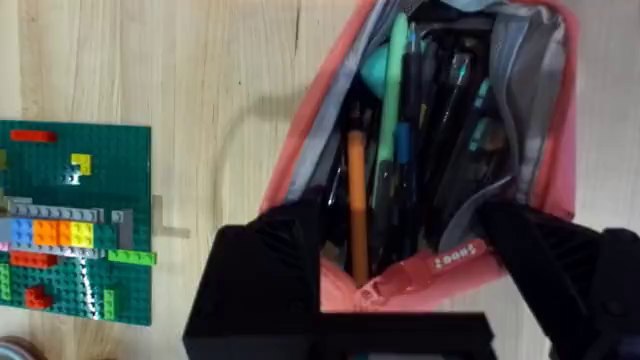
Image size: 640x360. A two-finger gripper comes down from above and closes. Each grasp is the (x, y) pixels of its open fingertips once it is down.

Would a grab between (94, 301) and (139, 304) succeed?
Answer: Yes

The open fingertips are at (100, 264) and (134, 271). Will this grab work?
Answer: No

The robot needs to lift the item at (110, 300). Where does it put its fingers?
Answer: [[99, 298], [133, 303]]

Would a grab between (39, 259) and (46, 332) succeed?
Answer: No

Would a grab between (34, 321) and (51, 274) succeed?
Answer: Yes

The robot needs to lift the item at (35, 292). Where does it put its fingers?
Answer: [[23, 298], [61, 294]]

